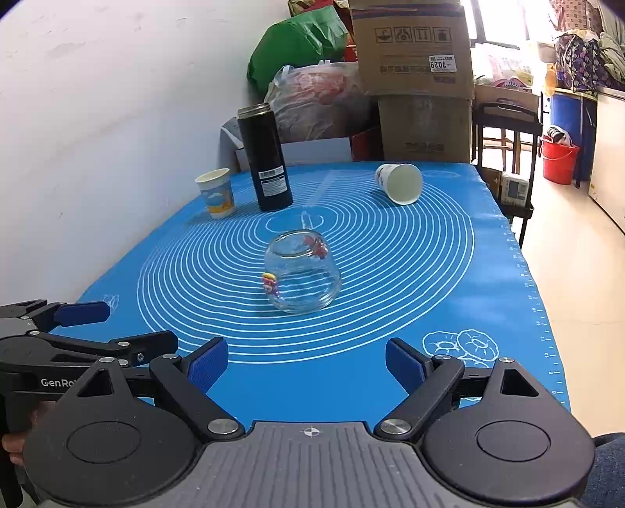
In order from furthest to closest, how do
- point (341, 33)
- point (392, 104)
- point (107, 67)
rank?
point (341, 33) > point (392, 104) > point (107, 67)

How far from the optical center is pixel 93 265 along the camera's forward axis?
468 millimetres

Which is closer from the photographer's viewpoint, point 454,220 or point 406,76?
point 454,220

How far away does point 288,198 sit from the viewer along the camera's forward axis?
21.19 inches

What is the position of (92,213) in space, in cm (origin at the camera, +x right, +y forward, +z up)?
(-43.7, 45.5, 12.1)

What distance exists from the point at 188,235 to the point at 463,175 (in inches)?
23.15

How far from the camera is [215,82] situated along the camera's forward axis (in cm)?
72.8

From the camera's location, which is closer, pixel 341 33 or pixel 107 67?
pixel 107 67

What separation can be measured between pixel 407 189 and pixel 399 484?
1.572 feet

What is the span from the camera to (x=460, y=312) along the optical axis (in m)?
0.260

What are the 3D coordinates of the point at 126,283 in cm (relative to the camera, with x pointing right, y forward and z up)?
(-31.3, 42.3, -1.6)

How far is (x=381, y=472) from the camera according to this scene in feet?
0.143

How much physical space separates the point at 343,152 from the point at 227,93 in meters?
0.449

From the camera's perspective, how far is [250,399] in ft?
0.742

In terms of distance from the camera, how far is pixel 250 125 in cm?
44.8

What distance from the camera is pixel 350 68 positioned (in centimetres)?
70.5

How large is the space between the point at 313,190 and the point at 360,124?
37.4 centimetres

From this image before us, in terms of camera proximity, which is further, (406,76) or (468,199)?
(406,76)

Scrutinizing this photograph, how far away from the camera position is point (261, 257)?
40.8 cm

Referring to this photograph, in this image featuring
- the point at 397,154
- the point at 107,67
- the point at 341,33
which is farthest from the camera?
the point at 341,33

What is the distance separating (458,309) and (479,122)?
645 millimetres

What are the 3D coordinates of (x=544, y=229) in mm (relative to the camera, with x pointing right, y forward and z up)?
(1220, 1159, 233)

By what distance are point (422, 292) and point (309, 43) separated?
843 mm
